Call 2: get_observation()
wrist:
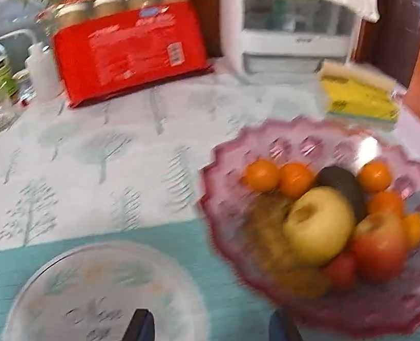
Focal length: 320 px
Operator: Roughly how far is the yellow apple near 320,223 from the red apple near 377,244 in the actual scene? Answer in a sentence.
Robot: The distance of the yellow apple near 320,223 from the red apple near 377,244 is about 2.2 in.
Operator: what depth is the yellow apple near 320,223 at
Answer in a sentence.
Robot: The distance from the camera to the yellow apple near 320,223 is 10.0 in.
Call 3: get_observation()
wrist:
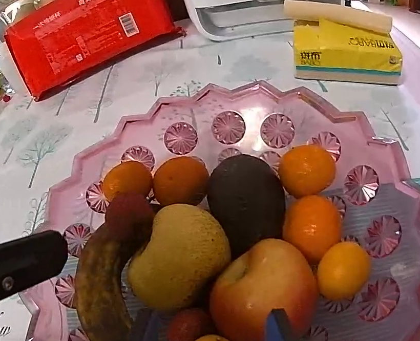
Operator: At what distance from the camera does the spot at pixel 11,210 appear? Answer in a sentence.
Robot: The spot at pixel 11,210 is at a depth of 13.5 in.
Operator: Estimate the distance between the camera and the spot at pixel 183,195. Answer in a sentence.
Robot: The depth of the spot at pixel 183,195 is 9.1 in.
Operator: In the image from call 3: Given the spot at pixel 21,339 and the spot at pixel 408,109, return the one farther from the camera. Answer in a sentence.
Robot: Of the spot at pixel 21,339 and the spot at pixel 408,109, the one with the larger depth is the spot at pixel 408,109.
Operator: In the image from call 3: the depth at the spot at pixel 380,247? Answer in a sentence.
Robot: The spot at pixel 380,247 is at a depth of 6.8 in.
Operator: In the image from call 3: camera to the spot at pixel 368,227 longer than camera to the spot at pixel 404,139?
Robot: no
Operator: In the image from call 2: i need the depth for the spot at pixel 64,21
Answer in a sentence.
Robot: The camera is separated from the spot at pixel 64,21 by 19.4 in.
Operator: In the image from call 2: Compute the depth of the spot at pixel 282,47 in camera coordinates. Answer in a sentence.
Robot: The estimated depth of the spot at pixel 282,47 from the camera is 21.6 in.
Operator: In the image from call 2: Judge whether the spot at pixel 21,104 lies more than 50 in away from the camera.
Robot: no
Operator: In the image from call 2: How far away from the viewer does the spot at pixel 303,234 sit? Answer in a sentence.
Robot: The spot at pixel 303,234 appears at a camera distance of 10.1 in.
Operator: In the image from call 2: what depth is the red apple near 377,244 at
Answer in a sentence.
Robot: Judging by eye, the red apple near 377,244 is 9.5 in from the camera.
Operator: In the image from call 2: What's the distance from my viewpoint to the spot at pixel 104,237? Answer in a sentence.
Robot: The camera is separated from the spot at pixel 104,237 by 12.7 in.
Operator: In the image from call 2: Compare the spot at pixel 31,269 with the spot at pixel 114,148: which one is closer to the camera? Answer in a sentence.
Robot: When the spot at pixel 31,269 and the spot at pixel 114,148 are compared by distance to the camera, the closer is the spot at pixel 31,269.
